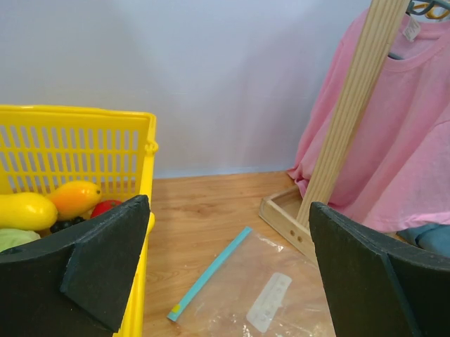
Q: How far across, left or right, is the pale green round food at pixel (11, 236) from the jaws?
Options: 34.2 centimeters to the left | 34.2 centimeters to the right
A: 34.2 centimeters to the left
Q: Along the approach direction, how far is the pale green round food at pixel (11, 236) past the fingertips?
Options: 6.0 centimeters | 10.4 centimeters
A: 10.4 centimeters
